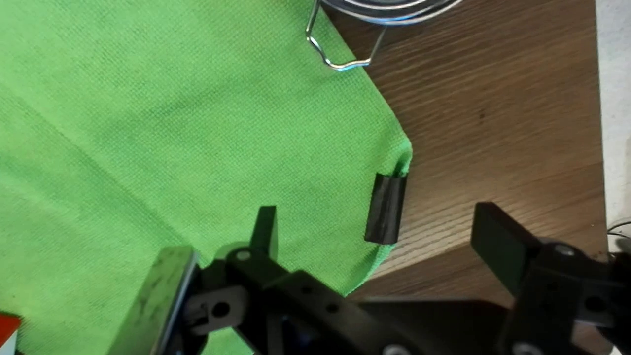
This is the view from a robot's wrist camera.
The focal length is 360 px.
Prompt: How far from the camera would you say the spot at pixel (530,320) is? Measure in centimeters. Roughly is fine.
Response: 8

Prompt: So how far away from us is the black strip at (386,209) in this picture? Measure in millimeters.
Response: 231

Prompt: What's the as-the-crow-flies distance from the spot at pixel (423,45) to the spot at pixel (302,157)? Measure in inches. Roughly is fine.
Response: 4

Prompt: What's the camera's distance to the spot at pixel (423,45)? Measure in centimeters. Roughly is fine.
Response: 20

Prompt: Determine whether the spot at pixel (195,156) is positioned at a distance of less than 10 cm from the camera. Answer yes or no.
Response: no

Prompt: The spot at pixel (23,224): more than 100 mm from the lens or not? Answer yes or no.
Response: yes

